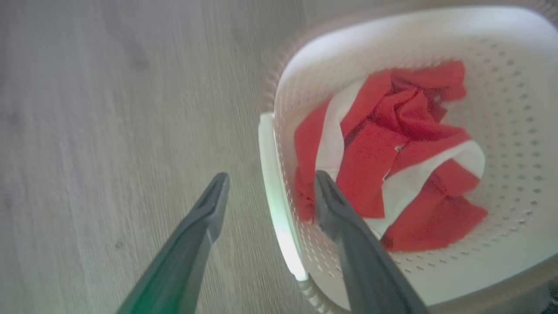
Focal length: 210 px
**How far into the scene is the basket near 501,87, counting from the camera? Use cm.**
22.2 cm

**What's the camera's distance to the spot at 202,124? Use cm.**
28.9 cm

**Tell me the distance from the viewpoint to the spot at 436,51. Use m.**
0.224 m

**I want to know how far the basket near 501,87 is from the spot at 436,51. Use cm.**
8.4 cm

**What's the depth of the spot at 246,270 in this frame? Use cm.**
29.1 cm

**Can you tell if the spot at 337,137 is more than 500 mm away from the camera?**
No

